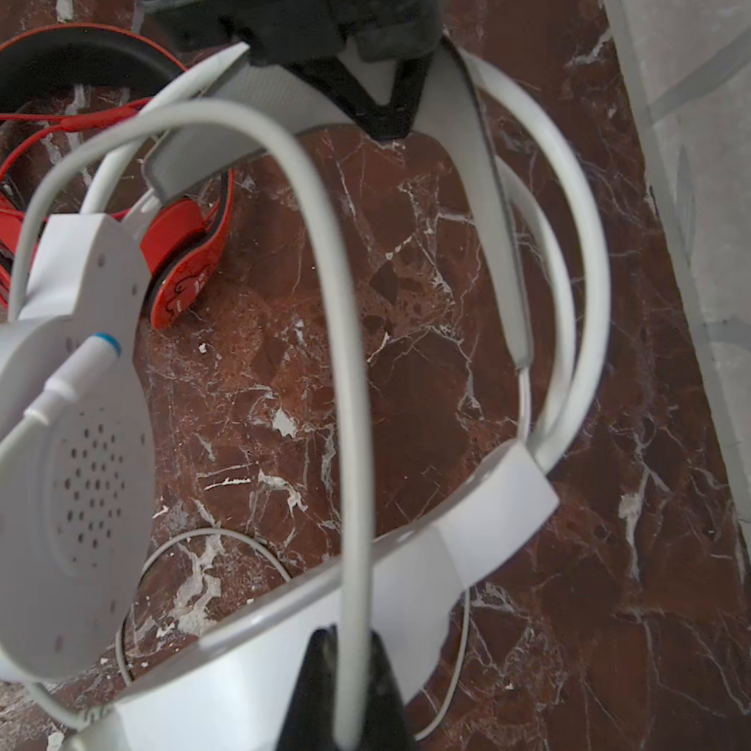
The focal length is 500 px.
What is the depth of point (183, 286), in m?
0.307
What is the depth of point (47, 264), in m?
0.157
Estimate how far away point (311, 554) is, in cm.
36.3
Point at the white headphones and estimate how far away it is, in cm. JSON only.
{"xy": [24, 499], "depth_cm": 12.5}
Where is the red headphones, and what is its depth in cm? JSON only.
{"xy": [53, 58], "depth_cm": 33.7}
